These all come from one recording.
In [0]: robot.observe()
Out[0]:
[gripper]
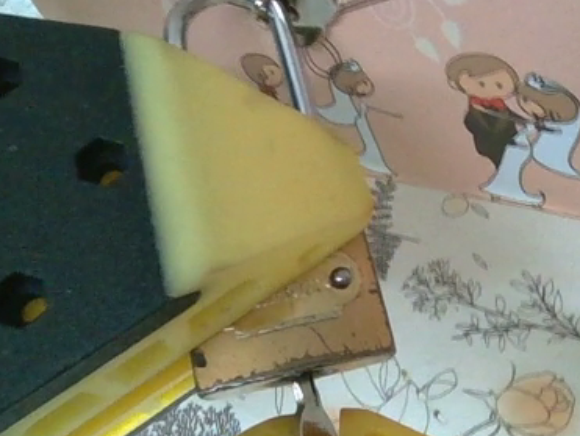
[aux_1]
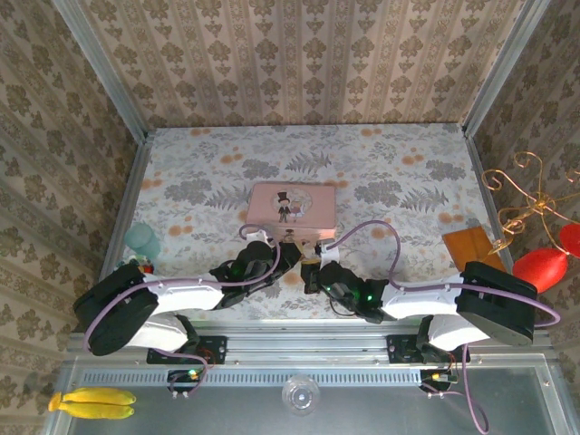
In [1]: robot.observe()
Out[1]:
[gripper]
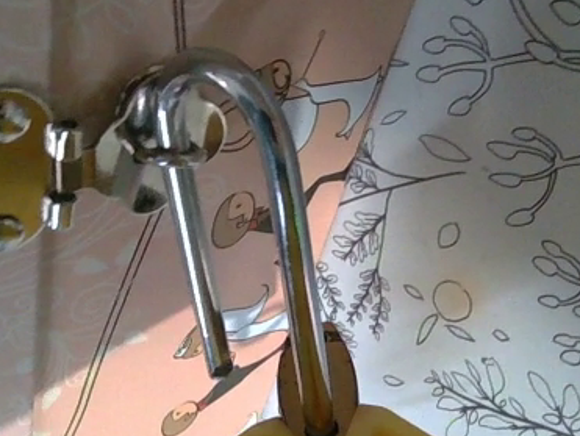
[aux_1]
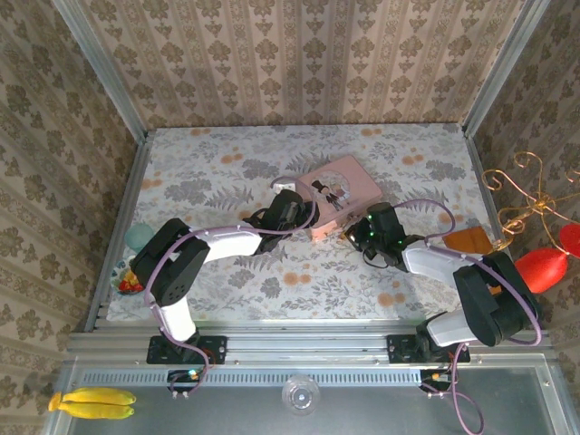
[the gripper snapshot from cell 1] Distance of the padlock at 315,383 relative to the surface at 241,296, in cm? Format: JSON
{"result_cm": 4.3}
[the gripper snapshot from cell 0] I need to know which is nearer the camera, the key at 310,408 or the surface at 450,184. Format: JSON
{"result": "key at 310,408"}
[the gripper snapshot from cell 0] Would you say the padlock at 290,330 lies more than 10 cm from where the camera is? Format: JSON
{"result": false}
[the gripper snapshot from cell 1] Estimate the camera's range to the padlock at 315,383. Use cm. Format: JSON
{"result_cm": 8.8}
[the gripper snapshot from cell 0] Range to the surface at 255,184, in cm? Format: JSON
{"result_cm": 7.5}
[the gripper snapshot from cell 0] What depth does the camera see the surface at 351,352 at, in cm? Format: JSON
{"result_cm": 8.6}
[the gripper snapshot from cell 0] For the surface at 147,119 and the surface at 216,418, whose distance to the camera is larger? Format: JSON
{"result": "surface at 216,418"}
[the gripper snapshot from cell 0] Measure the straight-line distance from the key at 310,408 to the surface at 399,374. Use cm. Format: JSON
{"result_cm": 9.2}
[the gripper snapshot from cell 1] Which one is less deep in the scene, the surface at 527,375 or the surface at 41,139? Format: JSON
{"result": "surface at 41,139"}
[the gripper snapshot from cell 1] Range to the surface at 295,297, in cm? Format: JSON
{"result_cm": 8.7}
